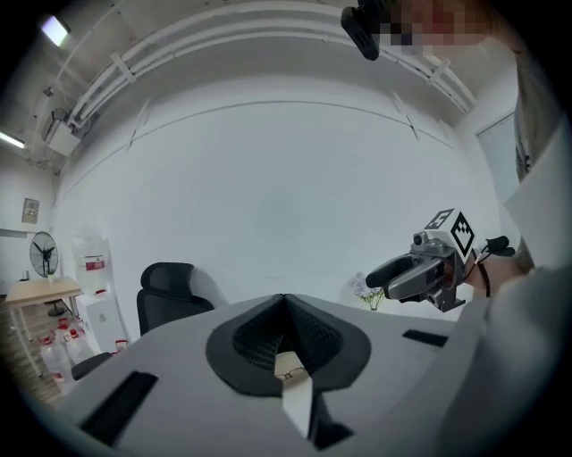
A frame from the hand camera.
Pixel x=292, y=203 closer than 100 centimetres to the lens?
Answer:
Yes.
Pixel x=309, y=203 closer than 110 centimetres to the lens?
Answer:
Yes.
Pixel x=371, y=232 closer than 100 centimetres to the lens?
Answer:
Yes.
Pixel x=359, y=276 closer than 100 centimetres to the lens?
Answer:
Yes.
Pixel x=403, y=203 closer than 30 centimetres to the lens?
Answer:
No.
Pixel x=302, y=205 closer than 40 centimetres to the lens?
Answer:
No.
